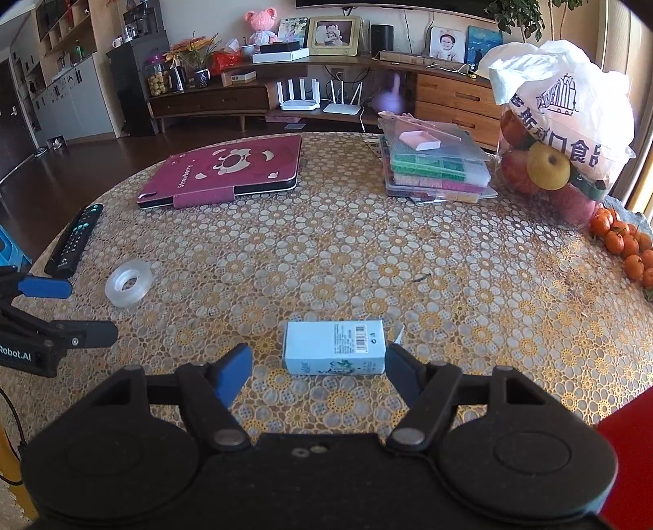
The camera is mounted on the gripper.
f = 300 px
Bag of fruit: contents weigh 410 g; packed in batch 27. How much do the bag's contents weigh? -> The bag's contents weigh 410 g.
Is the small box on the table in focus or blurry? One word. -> Focused
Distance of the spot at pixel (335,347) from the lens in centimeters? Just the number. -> 20.2
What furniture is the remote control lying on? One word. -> Table
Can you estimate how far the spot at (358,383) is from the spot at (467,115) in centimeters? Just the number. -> 145.6
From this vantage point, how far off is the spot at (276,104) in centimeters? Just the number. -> 162.7
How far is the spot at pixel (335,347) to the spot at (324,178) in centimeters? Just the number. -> 27.9
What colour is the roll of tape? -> The roll of tape is white.
